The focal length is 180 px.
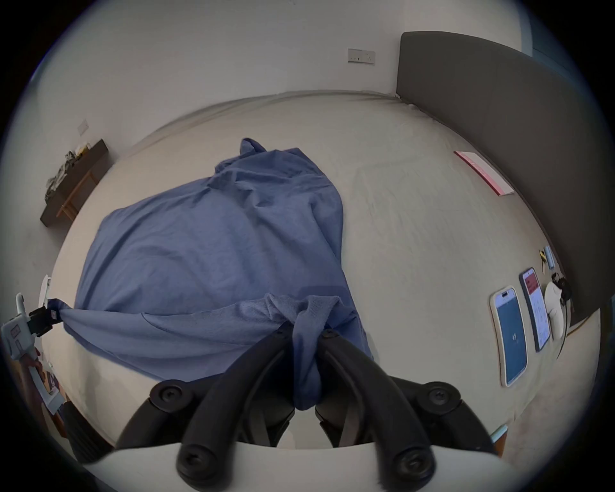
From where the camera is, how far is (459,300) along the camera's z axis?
0.181m

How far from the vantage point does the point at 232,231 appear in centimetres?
26.0

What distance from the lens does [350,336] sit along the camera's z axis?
15.8cm

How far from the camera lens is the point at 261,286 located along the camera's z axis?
20.7 centimetres

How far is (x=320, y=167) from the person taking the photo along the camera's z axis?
0.341 metres

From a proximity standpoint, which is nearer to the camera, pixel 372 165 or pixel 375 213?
pixel 375 213

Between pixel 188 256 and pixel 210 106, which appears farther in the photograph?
pixel 210 106

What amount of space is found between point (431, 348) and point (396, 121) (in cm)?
70.9

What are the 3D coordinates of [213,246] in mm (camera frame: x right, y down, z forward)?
(-139, 1, 247)

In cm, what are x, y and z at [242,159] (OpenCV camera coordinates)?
(-11.8, -15.8, 29.4)

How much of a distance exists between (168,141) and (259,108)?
17.86 inches

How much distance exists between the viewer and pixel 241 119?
583 mm

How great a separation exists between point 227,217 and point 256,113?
1.993 feet

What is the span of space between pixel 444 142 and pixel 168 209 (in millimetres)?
834

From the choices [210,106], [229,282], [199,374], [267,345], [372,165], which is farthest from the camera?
[210,106]

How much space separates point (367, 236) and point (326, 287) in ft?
0.319

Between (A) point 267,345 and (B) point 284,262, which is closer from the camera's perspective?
(A) point 267,345

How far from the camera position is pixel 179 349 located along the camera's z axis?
5.97 inches

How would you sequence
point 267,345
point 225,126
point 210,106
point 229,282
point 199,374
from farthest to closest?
1. point 210,106
2. point 225,126
3. point 229,282
4. point 199,374
5. point 267,345

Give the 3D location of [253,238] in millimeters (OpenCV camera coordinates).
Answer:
(-78, -11, 251)

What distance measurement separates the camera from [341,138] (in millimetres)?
416

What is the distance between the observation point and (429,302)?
7.36 inches

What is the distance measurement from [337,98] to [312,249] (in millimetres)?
903
